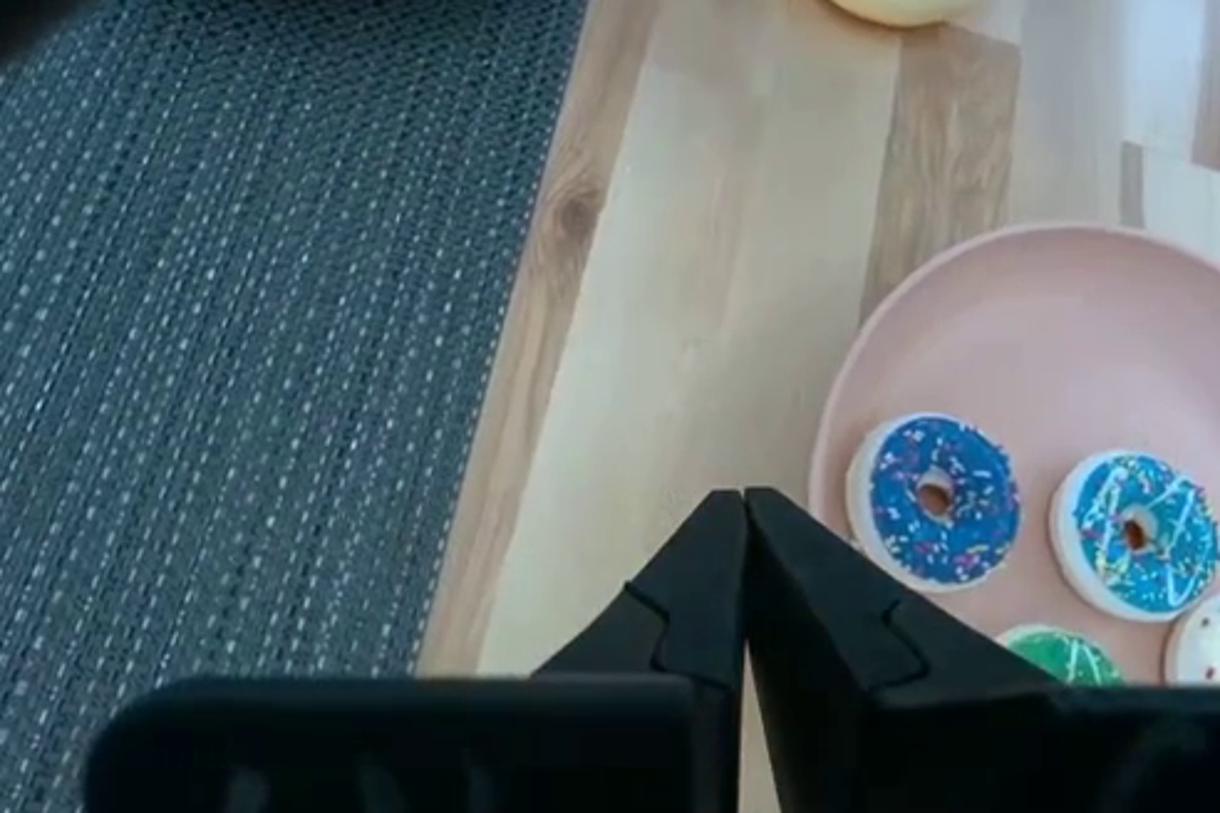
Operator: Determine if the small blue sprinkled donut at pixel (931, 484) sits right or left of the tiny teal donut at pixel (1134, 534) in the picture.
Robot: left
Operator: Is the width of the tiny teal donut at pixel (1134, 534) over 10 centimetres?
Robot: no
Operator: In the wrist camera's frame, what's the left/right, up/down and forward/back translation from the small blue sprinkled donut at pixel (931, 484) to the pink plate at pixel (1069, 333)? (Unit: centimetres)
Robot: right by 5.7, up by 4.5, forward by 3.6
Operator: with the tiny teal donut at pixel (1134, 534) as reference, is the pink plate at pixel (1069, 333) up or down in the image
Robot: up
